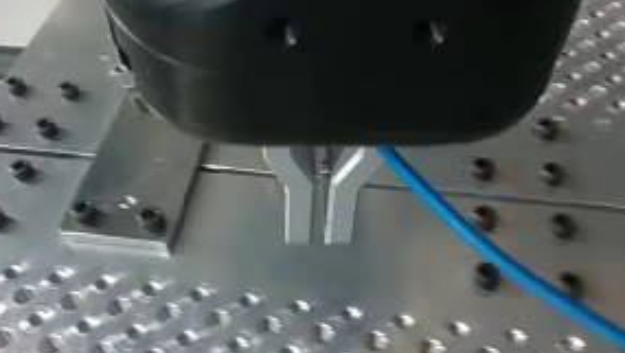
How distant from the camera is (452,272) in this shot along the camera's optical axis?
0.886ft

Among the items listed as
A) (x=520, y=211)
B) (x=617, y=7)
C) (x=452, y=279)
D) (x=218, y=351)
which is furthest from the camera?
(x=617, y=7)

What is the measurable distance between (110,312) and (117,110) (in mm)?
123

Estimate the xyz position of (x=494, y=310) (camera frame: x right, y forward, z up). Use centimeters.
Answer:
(6.9, 25.8, -5.1)

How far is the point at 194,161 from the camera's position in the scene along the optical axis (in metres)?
0.31

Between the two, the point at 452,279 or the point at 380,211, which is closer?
the point at 452,279

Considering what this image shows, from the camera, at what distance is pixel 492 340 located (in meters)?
0.25

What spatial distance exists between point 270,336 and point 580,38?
0.816 feet

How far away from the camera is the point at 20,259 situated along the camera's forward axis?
10.82 inches

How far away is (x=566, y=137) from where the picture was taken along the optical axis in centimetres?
32.5

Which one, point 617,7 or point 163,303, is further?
point 617,7

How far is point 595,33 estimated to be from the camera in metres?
0.38

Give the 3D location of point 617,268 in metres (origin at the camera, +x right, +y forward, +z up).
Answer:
(0.120, 0.272, -0.037)

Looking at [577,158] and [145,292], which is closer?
[145,292]

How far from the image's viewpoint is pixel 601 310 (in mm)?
257

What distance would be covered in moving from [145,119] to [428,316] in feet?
0.56

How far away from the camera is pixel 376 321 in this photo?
0.833 ft

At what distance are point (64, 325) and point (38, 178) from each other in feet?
0.28

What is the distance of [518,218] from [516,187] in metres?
0.02

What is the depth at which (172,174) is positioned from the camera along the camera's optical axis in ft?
1.00

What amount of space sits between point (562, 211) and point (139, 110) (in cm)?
20.5

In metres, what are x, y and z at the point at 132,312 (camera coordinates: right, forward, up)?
(-0.071, 0.256, -0.053)

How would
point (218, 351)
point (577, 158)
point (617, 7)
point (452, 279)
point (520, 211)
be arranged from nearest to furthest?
point (218, 351) → point (452, 279) → point (520, 211) → point (577, 158) → point (617, 7)
